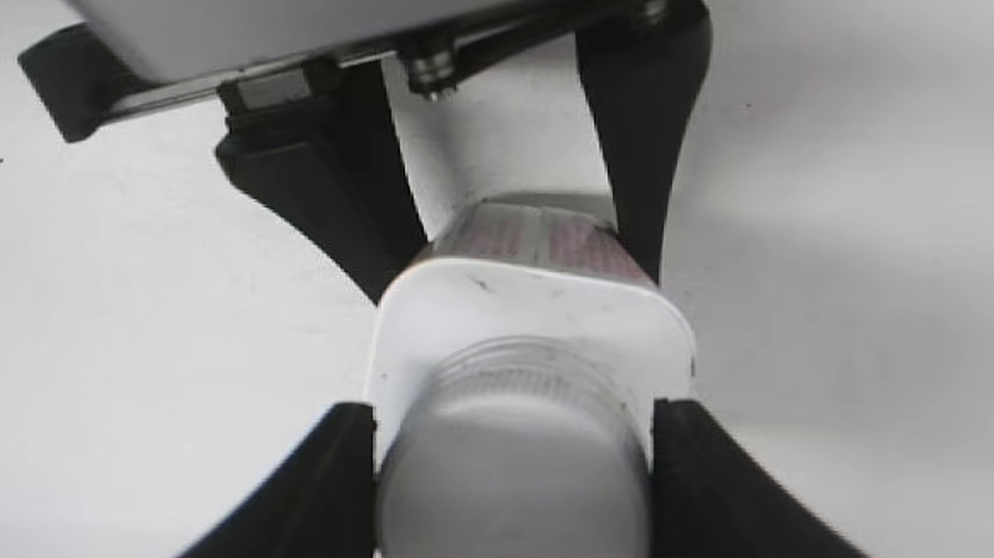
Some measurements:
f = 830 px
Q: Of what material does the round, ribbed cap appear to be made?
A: It appears to be plastic.
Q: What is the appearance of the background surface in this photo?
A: The background is a plain, whitish surface with a few small specks and soft shadows.
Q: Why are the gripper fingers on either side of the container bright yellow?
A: The gripper fingers are not yellow; they are black.
